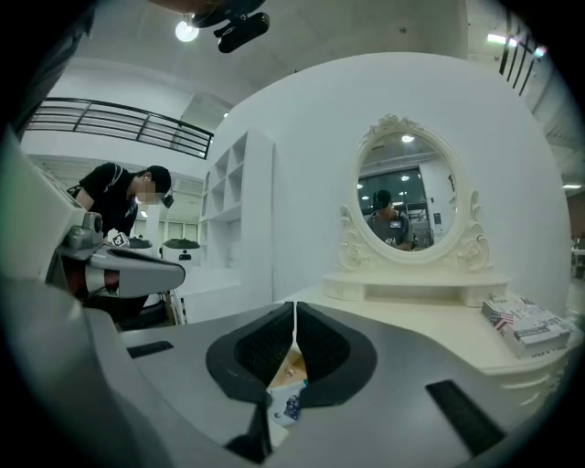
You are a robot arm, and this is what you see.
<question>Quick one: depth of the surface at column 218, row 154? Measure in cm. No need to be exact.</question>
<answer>197</answer>
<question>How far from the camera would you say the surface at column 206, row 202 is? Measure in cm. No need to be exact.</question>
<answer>137</answer>
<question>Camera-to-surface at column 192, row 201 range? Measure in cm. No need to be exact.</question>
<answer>363</answer>
